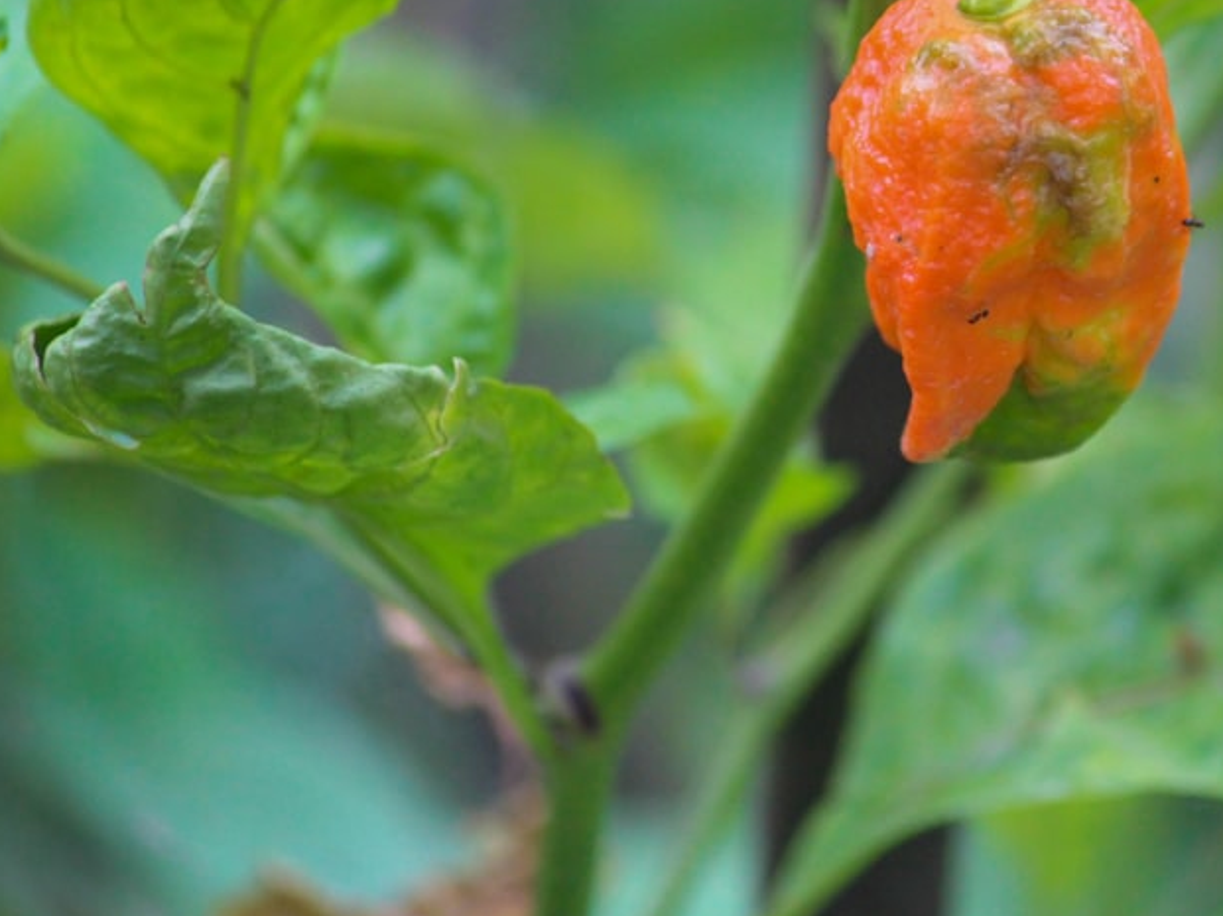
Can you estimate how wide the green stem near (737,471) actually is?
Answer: 6 mm
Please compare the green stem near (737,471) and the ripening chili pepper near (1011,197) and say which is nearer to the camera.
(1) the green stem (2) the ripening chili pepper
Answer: (2)
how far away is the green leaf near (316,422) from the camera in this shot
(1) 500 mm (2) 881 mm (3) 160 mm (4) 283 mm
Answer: (4)
